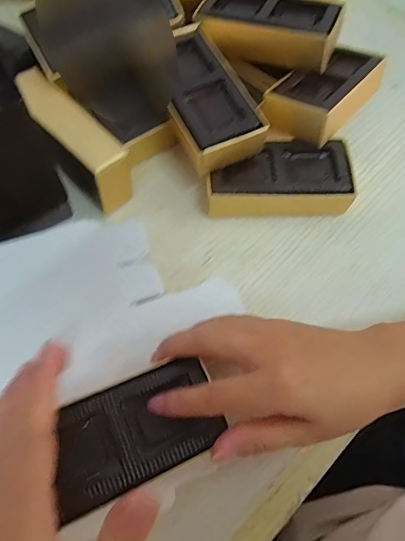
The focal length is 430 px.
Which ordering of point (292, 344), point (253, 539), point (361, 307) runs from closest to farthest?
point (292, 344), point (253, 539), point (361, 307)

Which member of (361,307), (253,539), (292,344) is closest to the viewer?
(292,344)

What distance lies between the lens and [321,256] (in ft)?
1.138

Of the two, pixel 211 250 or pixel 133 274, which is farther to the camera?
pixel 211 250

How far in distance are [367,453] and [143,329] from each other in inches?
11.03

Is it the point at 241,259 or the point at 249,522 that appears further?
the point at 241,259

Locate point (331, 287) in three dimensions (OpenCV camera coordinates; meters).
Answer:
(0.102, 0.013, 0.339)

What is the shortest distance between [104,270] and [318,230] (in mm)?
175

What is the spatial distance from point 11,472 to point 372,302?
0.869 ft

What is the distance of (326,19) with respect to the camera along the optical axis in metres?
0.346

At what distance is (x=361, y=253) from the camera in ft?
1.139

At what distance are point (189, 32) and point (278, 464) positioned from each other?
1.098 feet

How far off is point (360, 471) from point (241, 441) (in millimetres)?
257

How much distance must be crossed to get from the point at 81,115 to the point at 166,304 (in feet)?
0.527

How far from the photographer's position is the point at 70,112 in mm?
327

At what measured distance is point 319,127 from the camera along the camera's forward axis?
32.7 cm

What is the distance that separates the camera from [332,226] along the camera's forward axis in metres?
0.355

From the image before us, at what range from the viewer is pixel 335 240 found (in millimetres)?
351

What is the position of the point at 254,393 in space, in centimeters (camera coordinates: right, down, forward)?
(2.7, 6.3, 22.3)

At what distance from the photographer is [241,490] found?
282 millimetres

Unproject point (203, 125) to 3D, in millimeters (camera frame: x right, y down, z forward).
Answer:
(1, -109, 322)

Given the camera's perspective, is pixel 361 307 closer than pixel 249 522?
No

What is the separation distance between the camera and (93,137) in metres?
0.318
